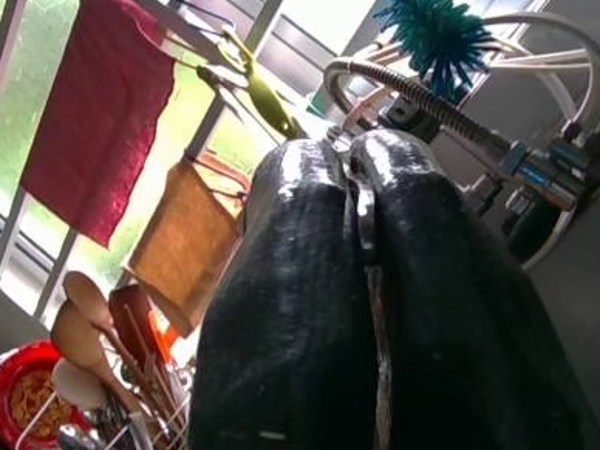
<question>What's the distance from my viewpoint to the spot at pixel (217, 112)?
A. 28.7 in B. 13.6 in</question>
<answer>A. 28.7 in</answer>
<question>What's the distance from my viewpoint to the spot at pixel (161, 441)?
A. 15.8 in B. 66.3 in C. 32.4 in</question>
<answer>C. 32.4 in</answer>
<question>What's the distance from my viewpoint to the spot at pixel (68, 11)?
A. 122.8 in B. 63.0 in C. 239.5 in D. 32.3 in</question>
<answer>D. 32.3 in</answer>
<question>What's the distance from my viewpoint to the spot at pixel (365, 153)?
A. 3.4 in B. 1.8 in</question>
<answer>A. 3.4 in</answer>
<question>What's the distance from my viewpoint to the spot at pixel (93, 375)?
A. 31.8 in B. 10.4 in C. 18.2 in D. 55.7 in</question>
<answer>A. 31.8 in</answer>
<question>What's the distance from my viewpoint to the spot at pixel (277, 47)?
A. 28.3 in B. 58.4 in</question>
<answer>A. 28.3 in</answer>
